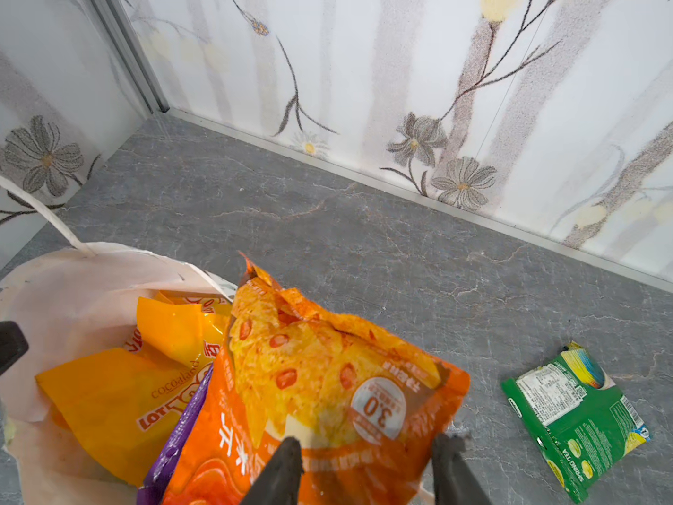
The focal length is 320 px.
1. In a mirror-image copy of this picture, where would the green packet @ [575, 417] be relative to the yellow-orange packet @ [119, 393]: right or left?
(1) left
(2) right
1
2. Claim one: the yellow-orange packet @ [119, 393] sits left of the green packet @ [575, 417]. Claim two: the yellow-orange packet @ [119, 393] sits right of the green packet @ [575, 417]. Which claim is true, the second claim or the first claim?
(1) the first claim
(2) the second claim
1
